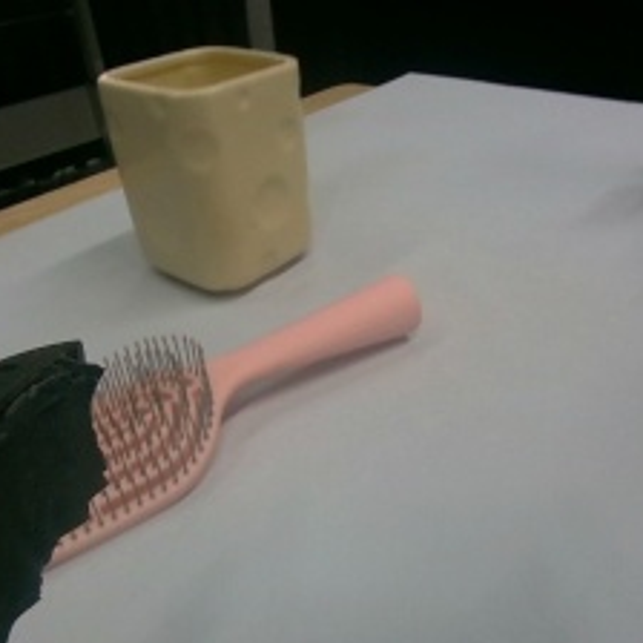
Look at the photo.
### To shrink the gap between the pink hairbrush at [165, 394] and the handle at [374, 317], which way in the picture should the pink hairbrush at [165, 394] be slid, left or right?
right

### Suppose wrapping paper unrolled sideways across the frame reached the pink hairbrush at [165, 394] first and the handle at [374, 317] second. Which edge, right or left, did it start at?
left

### Of the two sideways gaps around the cream square cup at [205, 107], is the gap to the left border the smaller one?
yes

